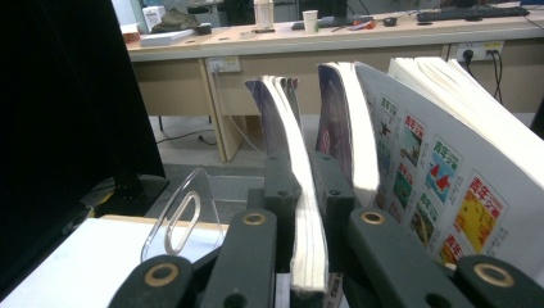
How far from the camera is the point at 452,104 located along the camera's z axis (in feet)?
0.481

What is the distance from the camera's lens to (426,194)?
0.164 metres

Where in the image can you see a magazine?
(291, 159)

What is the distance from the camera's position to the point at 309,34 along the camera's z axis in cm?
137.5

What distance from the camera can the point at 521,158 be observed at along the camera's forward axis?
10.1 centimetres

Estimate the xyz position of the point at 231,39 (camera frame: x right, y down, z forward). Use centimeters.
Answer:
(-21.5, -61.5, 148.5)

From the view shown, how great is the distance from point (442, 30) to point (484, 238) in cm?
139.1

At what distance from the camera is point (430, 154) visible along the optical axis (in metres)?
0.156

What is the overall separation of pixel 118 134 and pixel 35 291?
1142mm

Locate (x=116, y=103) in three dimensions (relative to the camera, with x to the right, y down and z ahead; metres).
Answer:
(-0.734, -0.241, 1.308)

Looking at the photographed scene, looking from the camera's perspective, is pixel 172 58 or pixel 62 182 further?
pixel 172 58

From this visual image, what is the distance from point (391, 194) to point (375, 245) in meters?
0.169

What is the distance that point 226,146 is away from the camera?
1.798 meters

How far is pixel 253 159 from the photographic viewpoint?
1.836 m

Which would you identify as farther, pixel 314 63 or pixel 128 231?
pixel 314 63

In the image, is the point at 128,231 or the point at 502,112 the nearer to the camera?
the point at 502,112

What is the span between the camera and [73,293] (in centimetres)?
37.7

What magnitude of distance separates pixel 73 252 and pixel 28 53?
108.4cm
